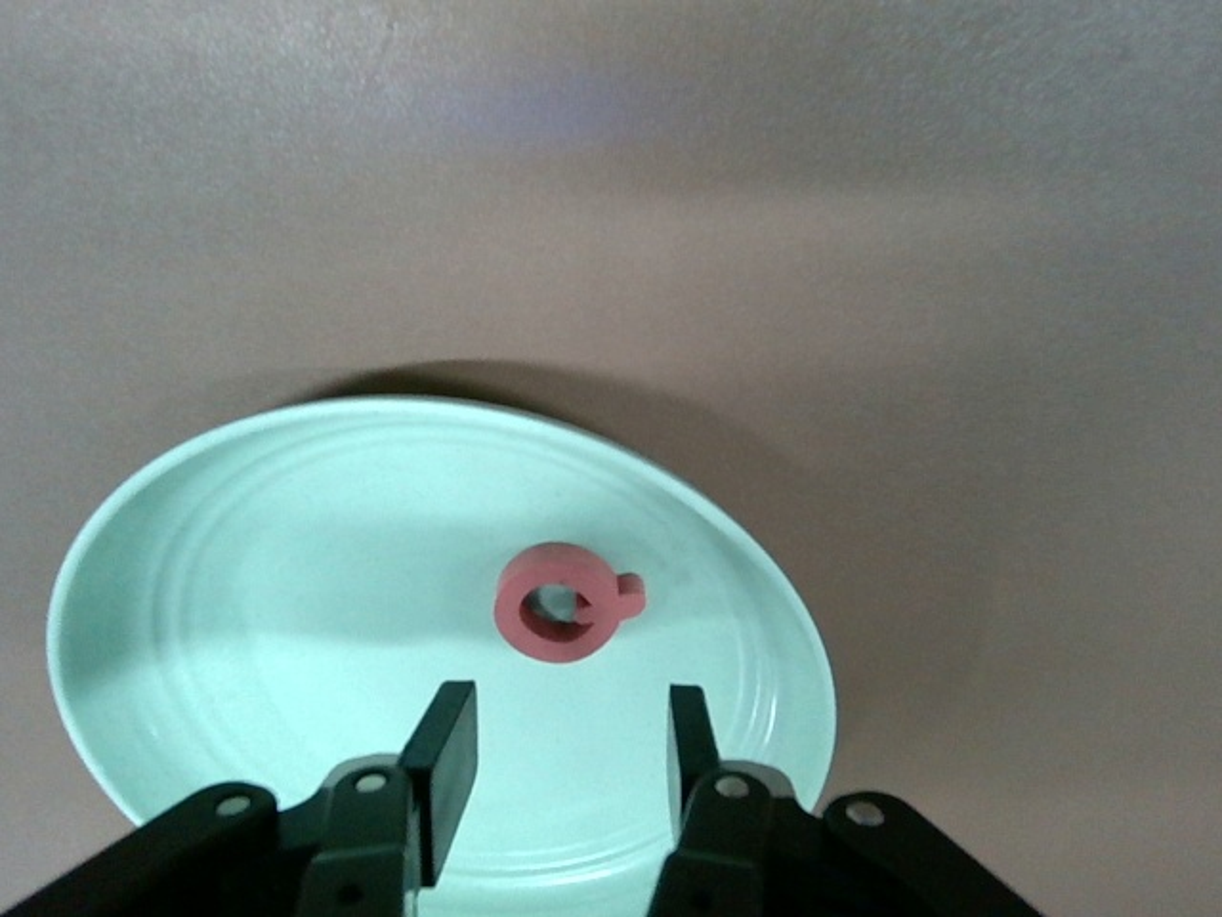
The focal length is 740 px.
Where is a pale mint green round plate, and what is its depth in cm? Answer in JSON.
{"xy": [270, 600], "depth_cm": 20.0}
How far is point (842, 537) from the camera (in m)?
0.193
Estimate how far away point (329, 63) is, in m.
0.141
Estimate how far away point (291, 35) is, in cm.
13.9
